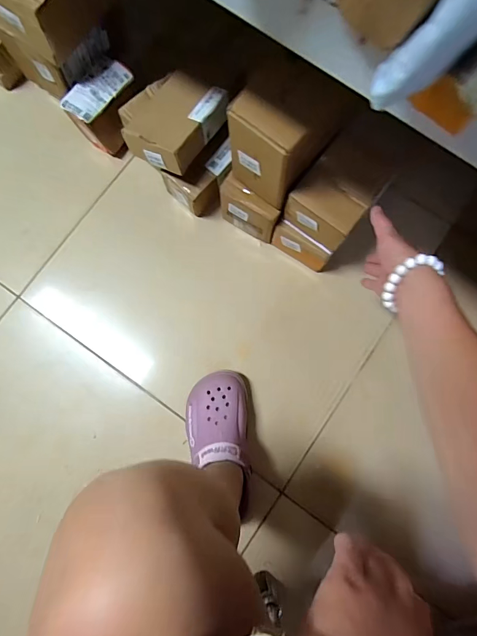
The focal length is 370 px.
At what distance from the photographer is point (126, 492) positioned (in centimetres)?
25.7

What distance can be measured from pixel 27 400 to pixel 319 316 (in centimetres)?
55.7

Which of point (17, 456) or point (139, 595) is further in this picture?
point (17, 456)

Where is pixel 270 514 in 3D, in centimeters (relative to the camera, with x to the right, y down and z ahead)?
(5.6, 33.8, 64.0)

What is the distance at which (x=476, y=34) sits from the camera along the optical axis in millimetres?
172

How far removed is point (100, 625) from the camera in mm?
213

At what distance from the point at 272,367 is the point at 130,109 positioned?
21.17 inches

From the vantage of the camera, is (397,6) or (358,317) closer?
(397,6)

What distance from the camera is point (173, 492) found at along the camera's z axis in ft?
0.820

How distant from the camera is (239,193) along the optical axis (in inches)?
23.94

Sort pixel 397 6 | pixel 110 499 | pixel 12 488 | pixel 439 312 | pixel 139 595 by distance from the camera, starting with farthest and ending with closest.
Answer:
pixel 12 488
pixel 439 312
pixel 110 499
pixel 139 595
pixel 397 6

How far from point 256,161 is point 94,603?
0.500 metres

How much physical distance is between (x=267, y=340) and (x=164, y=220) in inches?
12.69

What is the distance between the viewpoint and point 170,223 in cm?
75.3

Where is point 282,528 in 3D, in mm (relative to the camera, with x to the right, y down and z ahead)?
(76, 362, 636)

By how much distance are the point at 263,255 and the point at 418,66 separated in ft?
1.739

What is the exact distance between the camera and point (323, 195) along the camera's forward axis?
55.1 cm

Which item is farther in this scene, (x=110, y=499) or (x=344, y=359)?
(x=344, y=359)

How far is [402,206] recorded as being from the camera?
2.402 ft

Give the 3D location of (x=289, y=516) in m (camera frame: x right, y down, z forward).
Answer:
(0.089, 0.344, 0.642)

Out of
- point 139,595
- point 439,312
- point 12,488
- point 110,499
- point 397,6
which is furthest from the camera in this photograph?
point 12,488

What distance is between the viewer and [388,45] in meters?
0.214

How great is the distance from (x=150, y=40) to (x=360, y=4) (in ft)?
2.336
